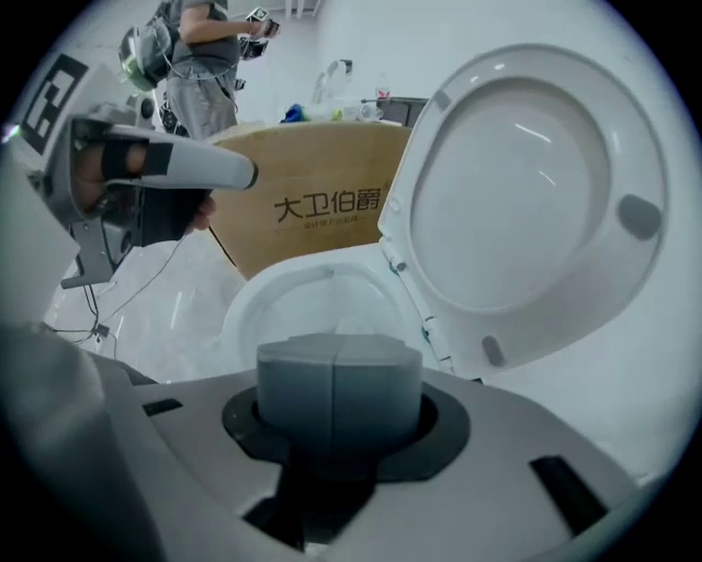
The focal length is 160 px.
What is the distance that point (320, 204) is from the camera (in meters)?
0.484

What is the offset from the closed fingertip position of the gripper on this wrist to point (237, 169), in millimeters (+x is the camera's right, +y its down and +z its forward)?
(-72, -128, -18)

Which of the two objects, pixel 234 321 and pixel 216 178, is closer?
pixel 216 178

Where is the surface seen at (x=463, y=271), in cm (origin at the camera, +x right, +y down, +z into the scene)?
(15.6, -1.0, 20.7)

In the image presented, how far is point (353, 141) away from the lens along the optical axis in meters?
0.356

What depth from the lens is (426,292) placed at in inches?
11.44

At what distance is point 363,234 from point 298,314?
0.389 metres

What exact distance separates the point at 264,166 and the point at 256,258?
332 millimetres

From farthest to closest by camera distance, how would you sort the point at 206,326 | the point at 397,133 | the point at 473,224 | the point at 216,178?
the point at 206,326, the point at 397,133, the point at 473,224, the point at 216,178

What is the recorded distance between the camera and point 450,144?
0.588 feet

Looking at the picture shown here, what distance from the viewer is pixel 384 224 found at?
1.208 ft

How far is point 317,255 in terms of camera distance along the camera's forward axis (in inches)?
15.86

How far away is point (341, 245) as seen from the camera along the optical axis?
0.644 metres

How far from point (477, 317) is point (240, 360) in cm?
39.2

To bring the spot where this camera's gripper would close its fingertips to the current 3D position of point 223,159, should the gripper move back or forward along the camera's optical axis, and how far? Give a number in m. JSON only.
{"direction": "back", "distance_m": 0.030}

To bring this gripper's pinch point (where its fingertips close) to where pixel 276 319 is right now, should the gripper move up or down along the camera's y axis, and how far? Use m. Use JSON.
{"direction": "down", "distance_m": 0.048}

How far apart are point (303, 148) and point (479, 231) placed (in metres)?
0.418

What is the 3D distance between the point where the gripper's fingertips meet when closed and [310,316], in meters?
0.343

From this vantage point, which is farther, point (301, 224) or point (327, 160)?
point (301, 224)

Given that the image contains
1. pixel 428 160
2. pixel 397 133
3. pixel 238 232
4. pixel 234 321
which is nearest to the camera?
pixel 428 160

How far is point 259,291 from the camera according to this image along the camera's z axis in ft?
1.110

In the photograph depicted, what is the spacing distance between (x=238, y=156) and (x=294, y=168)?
0.363 meters

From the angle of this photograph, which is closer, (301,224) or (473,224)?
(473,224)

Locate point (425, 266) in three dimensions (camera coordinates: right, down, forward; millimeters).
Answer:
(127, -22, 273)

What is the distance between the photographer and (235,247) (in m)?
0.498

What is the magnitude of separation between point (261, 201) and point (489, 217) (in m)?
0.516

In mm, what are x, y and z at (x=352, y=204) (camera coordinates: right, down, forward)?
(2, -243, 516)
